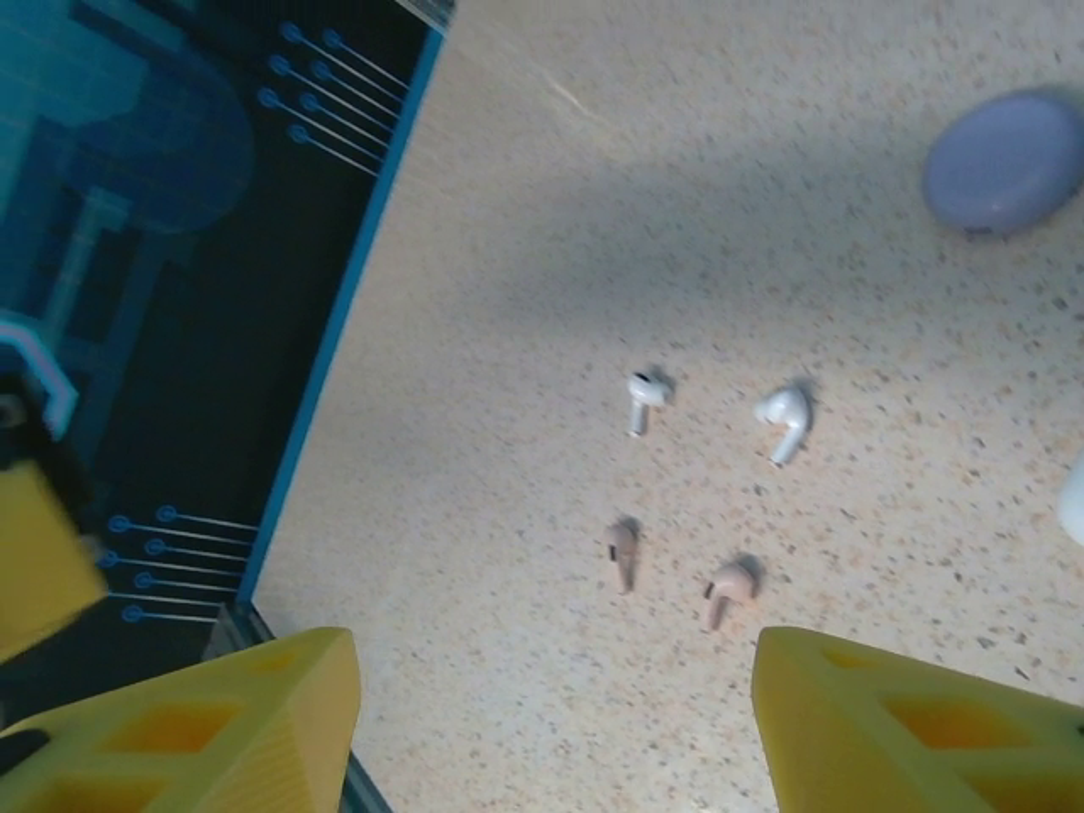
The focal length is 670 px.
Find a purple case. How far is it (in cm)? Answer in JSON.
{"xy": [1008, 161], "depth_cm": 22.3}
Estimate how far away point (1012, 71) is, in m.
0.250
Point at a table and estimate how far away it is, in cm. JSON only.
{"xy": [678, 204], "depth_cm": 36.7}
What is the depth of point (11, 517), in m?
0.131
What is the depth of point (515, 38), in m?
0.579
